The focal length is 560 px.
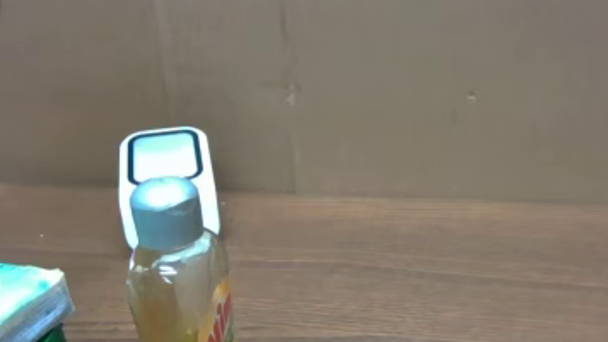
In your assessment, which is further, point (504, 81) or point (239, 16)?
point (239, 16)

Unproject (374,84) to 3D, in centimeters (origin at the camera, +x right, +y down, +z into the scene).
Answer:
(7.6, -9.0, 59.4)

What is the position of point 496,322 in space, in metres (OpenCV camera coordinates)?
(0.145, 0.114, 0.403)

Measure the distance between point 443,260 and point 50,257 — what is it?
37.6cm

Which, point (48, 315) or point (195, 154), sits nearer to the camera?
point (48, 315)

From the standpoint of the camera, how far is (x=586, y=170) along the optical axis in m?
0.569

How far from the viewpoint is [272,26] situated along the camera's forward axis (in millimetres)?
599

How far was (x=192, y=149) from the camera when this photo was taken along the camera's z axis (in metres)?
0.574

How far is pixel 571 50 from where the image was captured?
0.535m

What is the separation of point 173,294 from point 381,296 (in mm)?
236

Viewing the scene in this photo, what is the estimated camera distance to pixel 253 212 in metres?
0.614

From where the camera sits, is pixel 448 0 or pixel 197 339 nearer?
pixel 197 339

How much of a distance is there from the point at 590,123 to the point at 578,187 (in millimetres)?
69

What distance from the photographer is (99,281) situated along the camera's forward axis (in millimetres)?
494

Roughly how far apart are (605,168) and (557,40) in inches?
5.65

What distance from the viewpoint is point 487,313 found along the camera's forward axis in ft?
1.356

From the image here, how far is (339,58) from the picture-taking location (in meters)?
0.594

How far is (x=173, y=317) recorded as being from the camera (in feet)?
0.825

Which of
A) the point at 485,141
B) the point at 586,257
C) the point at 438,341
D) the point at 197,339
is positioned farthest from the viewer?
the point at 485,141

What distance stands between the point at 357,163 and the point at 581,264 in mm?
257

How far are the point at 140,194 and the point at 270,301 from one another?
226mm

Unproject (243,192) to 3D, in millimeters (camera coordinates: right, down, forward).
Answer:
(-72, 27, 669)

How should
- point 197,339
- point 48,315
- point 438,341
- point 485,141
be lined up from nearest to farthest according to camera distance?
point 197,339
point 48,315
point 438,341
point 485,141
